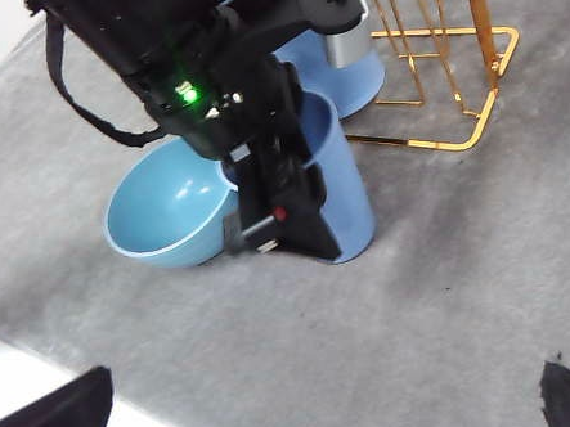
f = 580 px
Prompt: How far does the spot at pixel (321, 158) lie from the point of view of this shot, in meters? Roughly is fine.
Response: ~0.33 meters

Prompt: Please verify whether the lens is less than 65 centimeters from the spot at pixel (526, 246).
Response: yes

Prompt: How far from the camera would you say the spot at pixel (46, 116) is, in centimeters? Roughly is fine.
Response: ~76 centimeters

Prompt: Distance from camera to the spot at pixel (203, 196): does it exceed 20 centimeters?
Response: yes

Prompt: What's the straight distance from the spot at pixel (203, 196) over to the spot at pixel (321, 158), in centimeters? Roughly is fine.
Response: ~20 centimeters

